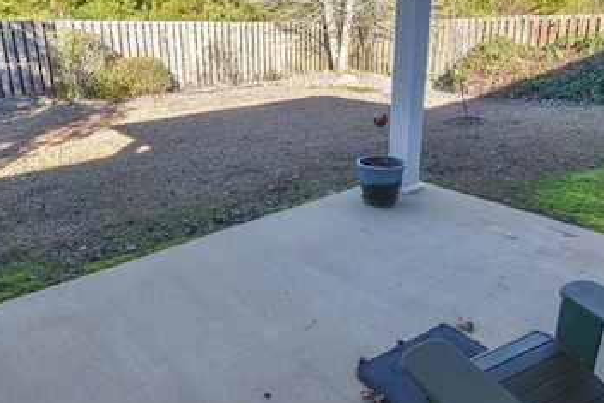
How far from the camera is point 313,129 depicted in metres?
7.21

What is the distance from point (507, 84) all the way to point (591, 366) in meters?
9.57

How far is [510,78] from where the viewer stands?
1022 cm

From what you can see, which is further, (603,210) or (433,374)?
(603,210)

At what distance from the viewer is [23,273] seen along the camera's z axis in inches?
124

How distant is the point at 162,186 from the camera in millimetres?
4850

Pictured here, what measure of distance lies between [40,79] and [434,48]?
8019 mm

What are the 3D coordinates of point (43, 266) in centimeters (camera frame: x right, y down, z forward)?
(-165, 40, 324)

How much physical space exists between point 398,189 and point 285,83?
25.5 feet

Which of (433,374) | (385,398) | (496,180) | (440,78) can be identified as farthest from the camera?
(440,78)

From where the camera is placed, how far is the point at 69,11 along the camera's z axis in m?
12.0

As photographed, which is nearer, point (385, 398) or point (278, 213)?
point (385, 398)

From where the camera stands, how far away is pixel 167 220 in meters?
4.03

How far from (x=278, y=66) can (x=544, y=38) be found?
5812 mm

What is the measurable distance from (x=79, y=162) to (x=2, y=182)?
0.84 metres

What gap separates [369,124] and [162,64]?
4584 mm

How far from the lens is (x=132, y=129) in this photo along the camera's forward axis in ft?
22.8

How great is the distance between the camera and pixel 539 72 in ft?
33.0

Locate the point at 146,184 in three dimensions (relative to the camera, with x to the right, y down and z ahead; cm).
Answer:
(-151, -18, 488)

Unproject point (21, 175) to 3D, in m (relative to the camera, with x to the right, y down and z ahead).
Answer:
(-2.82, -0.27, 5.02)

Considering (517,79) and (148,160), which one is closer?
(148,160)

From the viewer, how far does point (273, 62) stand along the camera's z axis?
38.6 ft

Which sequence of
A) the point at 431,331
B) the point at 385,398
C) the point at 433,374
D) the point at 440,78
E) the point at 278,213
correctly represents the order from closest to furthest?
the point at 433,374, the point at 385,398, the point at 431,331, the point at 278,213, the point at 440,78
